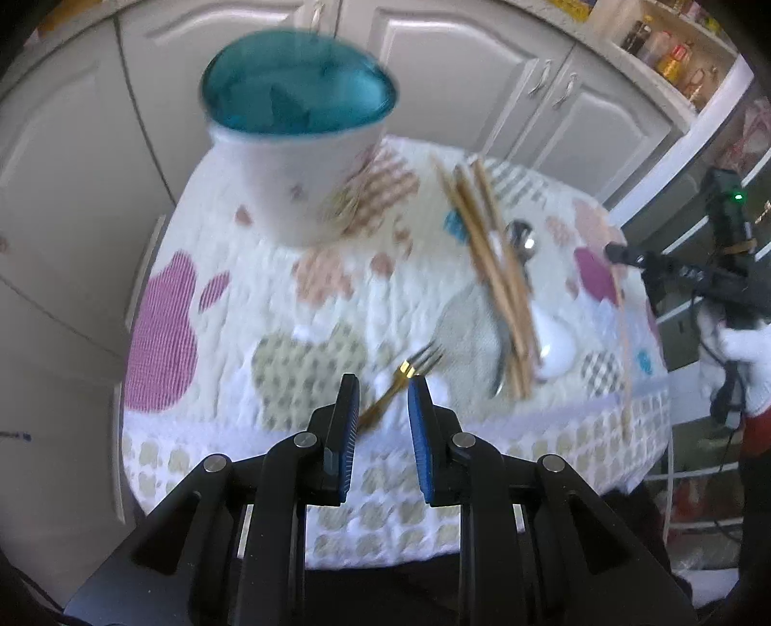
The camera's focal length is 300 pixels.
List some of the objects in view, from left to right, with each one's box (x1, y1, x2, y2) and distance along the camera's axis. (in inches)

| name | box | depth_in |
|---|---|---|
| white teal bucket | [201, 30, 398, 246] | 6.3 |
| gold fork | [358, 341, 442, 432] | 8.2 |
| wooden chopstick | [432, 157, 530, 399] | 10.9 |
| wooden chopstick | [454, 166, 530, 399] | 8.3 |
| wooden chopstick | [472, 158, 540, 378] | 9.6 |

